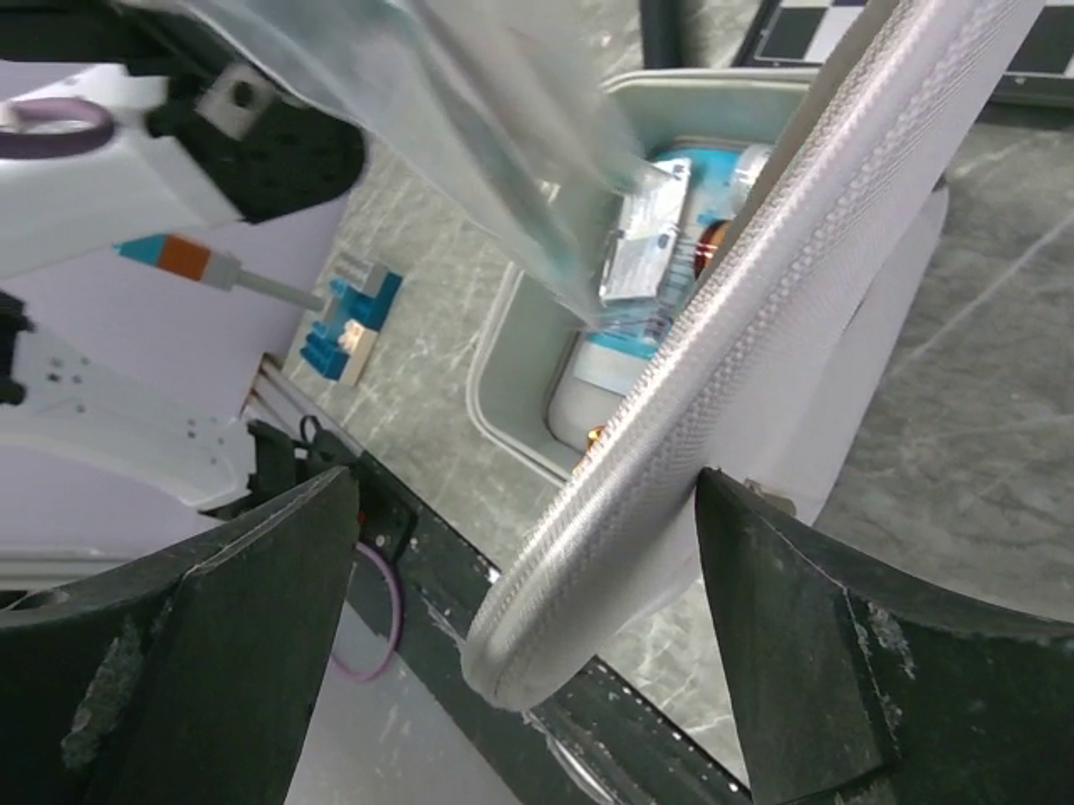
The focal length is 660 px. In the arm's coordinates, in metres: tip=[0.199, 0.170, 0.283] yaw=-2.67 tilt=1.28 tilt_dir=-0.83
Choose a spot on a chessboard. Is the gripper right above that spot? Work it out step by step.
Chessboard: pixel (796, 32)
Spot straight below the gripper: (885, 550)
Gap right in the image ≈ 0.000 m
Gap up in the image ≈ 0.322 m
Image right, in the arm's axes = (cos(yaw), sin(yaw)) = (cos(-2.67), sin(-2.67)) = (-0.891, -0.454)
Image up, in the arm's axes = (-sin(yaw), cos(yaw)) = (0.454, -0.891)
Move = gap right × image right + gap up × image up = 0.000 × (-0.891, -0.454) + 0.322 × (0.454, -0.891) = (0.146, -0.287) m
Goal = tip + move = (0.199, 0.170) + (0.146, -0.287) = (0.345, -0.117) m
Distance to move = √(0.146² + (-0.287)²) = 0.322 m
Lined up (within 0.02 m)? 0.322 ≥ 0.02, so no
